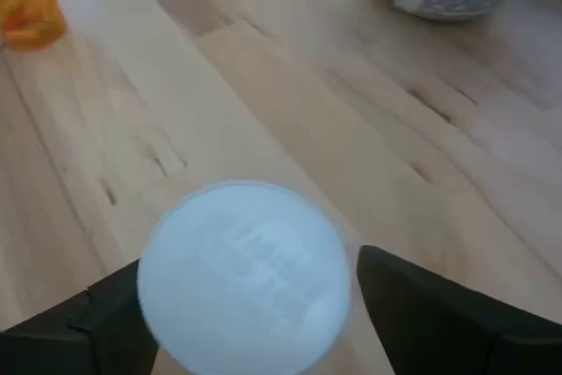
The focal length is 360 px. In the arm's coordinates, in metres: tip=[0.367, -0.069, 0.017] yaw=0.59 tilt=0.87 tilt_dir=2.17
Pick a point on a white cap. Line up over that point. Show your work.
White cap: at (246, 281)
Going straight down, the gripper lands at: (268, 260)
Error right in the picture ≈ -0.008 m
Error up in the picture ≈ -0.017 m
Picture right, in the arm's axes = (cos(yaw), sin(yaw)) = (cos(0.59), sin(0.59)) = (0.831, 0.556)
Picture up, in the arm's axes = (-sin(yaw), cos(yaw)) = (-0.556, 0.831)
Move = error right × picture right + error up × picture up = -0.008 × (0.831, 0.556) + (-0.017) × (-0.556, 0.831) = (0.003, -0.019) m
New position = tip + move = (0.367, -0.069) + (0.003, -0.019) = (0.370, -0.088) m
Distance to move = √(0.003² + (-0.019)²) = 0.019 m
Lined up before the move (within 0.02 m)? 0.019 < 0.02, so yes
